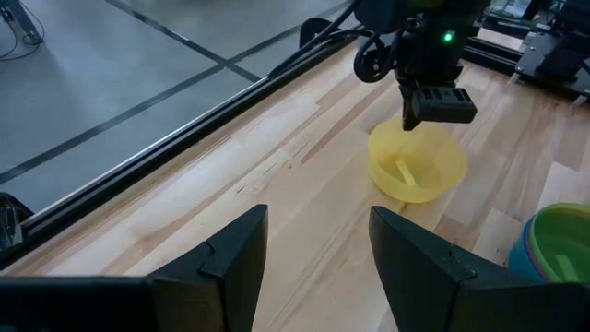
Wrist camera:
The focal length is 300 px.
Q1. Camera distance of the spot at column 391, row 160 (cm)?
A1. 41.1 centimeters

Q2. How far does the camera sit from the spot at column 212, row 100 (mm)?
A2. 1882 millimeters

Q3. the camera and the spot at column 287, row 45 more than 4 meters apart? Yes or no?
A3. No

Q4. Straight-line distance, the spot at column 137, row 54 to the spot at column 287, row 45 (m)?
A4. 1.132 meters

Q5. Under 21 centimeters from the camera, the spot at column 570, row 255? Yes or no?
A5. No

